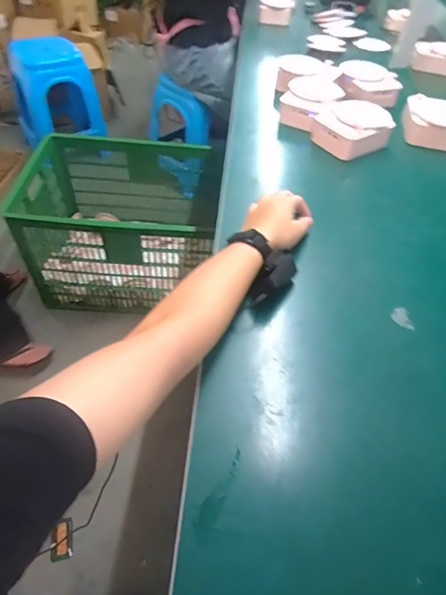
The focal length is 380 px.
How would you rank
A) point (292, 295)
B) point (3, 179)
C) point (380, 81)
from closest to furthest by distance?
point (292, 295) < point (380, 81) < point (3, 179)

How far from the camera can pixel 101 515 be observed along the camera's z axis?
95.6 cm

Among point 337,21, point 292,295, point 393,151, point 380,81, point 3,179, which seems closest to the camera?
point 292,295

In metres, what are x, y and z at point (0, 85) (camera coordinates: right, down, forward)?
(-1.231, -1.172, 2.125)

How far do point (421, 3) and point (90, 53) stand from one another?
1638mm

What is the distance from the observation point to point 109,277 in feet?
4.117

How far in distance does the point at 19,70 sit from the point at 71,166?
2.130 feet

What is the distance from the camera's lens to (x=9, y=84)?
2.153 metres

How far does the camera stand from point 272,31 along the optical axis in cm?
123.9

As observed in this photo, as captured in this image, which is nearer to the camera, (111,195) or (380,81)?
(380,81)

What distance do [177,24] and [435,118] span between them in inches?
46.91

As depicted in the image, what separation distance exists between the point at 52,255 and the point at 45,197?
350 millimetres

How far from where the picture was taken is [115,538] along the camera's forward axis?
912mm

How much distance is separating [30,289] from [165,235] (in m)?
0.642

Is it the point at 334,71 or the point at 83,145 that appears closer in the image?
the point at 334,71

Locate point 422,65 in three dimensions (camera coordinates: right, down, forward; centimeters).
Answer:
(55.5, -64.5, 108.2)

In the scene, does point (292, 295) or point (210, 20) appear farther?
point (210, 20)

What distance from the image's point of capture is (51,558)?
0.877 metres

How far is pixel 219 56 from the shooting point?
143.8cm

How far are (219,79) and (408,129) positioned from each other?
3.197 ft

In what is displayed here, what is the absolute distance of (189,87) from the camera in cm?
151.6

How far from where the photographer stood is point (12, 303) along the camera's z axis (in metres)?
1.408

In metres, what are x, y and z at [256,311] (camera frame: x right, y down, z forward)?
(0.040, 0.017, 0.452)
